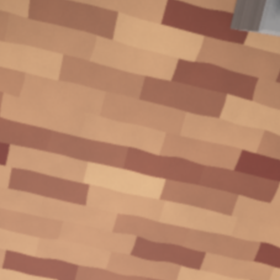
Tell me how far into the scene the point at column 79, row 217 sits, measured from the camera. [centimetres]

25.8 centimeters from the camera.

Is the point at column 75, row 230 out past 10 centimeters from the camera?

Yes

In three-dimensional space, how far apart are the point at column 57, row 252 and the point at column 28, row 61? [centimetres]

~12.0 centimeters

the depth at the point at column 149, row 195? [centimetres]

Maybe 25.7 centimeters.

